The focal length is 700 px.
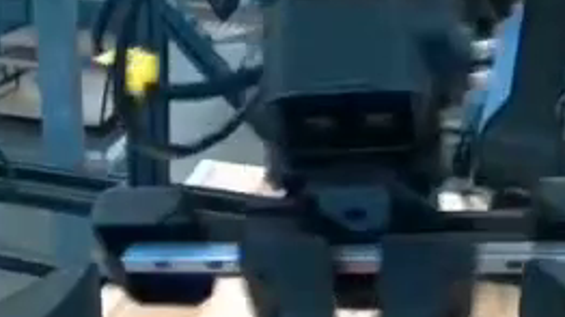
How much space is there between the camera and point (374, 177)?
22.9 centimetres

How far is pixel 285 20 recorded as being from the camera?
0.213 m

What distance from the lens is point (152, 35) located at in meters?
0.642

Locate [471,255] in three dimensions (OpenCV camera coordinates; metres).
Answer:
(0.058, 0.030, 0.220)

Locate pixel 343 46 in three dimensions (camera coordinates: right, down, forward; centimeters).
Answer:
(1.7, -3.2, 20.6)

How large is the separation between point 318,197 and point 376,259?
28 mm

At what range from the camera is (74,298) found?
0.316 feet

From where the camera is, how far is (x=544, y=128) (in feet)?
1.991

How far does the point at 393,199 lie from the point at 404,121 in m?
0.029

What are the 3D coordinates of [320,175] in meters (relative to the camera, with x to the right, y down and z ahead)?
(0.012, 0.006, 0.230)

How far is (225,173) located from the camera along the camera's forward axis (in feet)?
2.734

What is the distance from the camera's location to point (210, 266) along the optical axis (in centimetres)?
25.6

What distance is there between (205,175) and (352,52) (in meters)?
0.640

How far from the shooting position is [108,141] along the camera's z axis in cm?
164.2

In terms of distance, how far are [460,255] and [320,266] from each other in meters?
0.043

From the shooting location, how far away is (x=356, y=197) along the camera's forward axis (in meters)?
0.226
